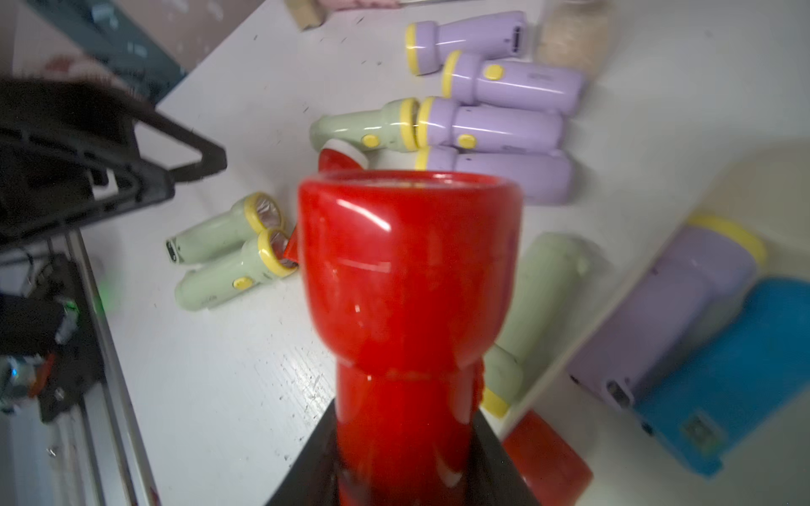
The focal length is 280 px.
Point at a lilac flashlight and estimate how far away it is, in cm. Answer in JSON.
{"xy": [490, 34], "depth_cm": 28.4}
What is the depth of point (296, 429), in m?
0.236
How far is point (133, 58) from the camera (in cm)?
47.9
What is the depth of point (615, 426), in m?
0.179
